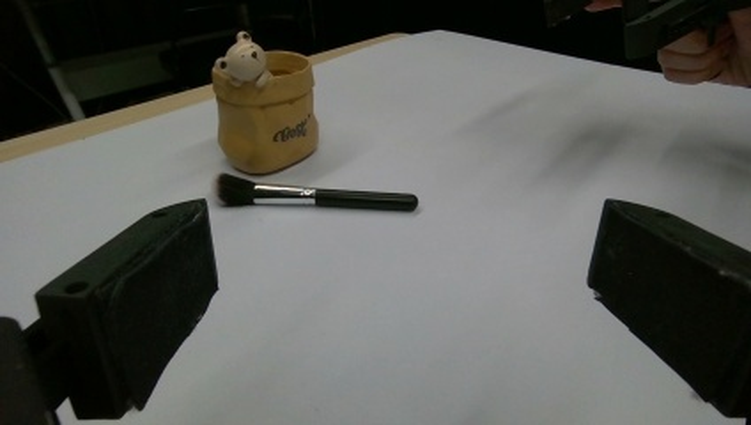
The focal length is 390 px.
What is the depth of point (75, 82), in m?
1.32
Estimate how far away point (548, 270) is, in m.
0.24
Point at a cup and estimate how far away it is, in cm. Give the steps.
Pixel: (263, 112)
Edges: (259, 46), (272, 171)
Size in the image = √((272 − 259)² + (171 − 46)²) = 126 px
Actual size ≈ 9.5 cm
Depth = focal length × actual size ÷ size in the image = 390 × 9.5 ÷ 126 = 29.4 cm
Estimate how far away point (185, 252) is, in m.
0.08
